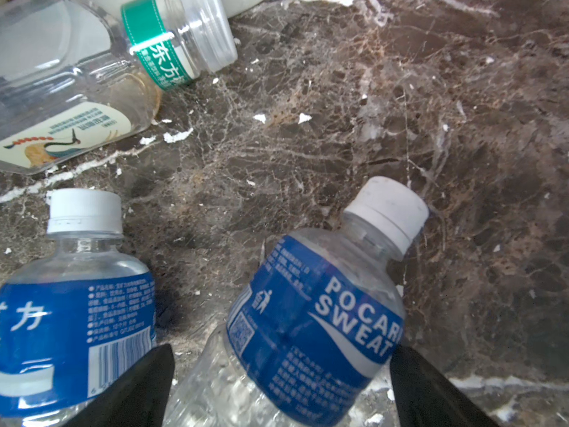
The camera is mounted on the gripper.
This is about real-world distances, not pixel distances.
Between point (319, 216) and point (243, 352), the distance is 3 inches.
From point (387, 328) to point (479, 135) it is 5 inches.
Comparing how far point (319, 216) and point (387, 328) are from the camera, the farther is point (319, 216).
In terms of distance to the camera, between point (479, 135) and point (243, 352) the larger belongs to point (479, 135).
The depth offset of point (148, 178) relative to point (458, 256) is 1 inch.
